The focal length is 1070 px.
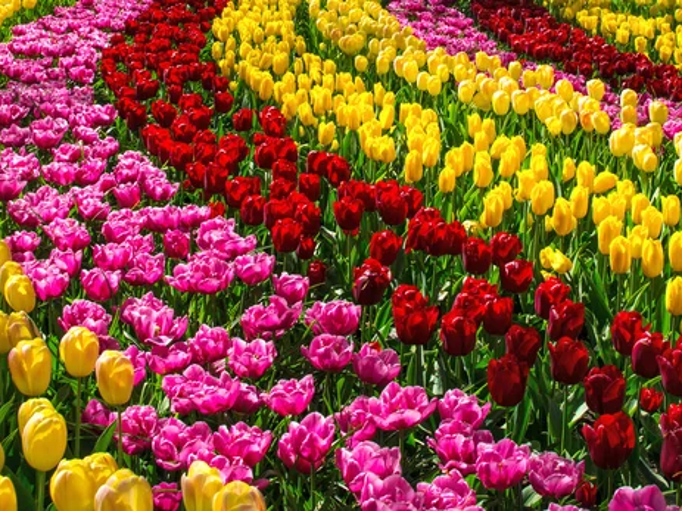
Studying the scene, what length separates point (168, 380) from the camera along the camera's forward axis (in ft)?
8.38

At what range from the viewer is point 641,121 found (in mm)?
5763

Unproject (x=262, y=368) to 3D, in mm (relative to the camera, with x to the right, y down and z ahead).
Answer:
(-195, 283, 2669)

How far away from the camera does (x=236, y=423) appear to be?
8.42 feet

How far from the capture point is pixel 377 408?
2.42 metres

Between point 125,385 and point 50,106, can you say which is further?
point 50,106

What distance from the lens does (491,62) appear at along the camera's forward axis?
21.5 feet

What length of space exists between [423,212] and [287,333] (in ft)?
1.90

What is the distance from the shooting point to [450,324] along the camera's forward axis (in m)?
2.68

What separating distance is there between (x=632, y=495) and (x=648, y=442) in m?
0.84

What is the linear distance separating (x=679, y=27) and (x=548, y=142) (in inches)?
147

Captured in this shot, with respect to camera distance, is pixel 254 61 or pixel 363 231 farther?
pixel 254 61

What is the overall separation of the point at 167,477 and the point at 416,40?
17.9 ft

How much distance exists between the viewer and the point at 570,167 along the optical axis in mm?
4202

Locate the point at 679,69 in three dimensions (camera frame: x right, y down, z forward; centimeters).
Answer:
(243, -133, 777)

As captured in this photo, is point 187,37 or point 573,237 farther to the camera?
point 187,37

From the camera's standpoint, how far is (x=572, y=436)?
9.15ft

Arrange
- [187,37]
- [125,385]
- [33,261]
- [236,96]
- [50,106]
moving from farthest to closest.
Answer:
[187,37], [236,96], [50,106], [33,261], [125,385]

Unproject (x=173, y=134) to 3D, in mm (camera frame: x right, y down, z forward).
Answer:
(-811, -583, 5149)

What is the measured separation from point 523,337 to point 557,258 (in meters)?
0.80

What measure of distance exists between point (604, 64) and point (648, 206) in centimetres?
380

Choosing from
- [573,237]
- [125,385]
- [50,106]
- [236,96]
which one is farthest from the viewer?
[236,96]

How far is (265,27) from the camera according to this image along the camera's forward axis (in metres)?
8.34
